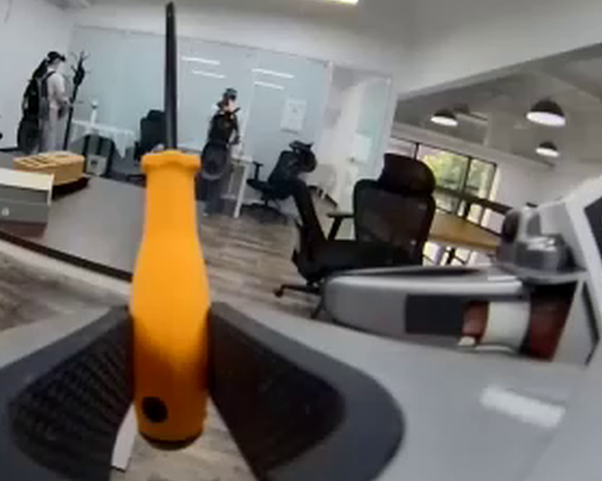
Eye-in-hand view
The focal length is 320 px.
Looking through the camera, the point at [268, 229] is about 387.5 cm away.
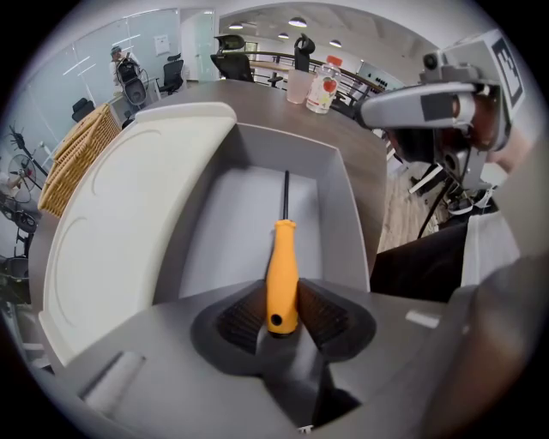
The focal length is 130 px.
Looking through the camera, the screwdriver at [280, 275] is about 10.1 cm away.
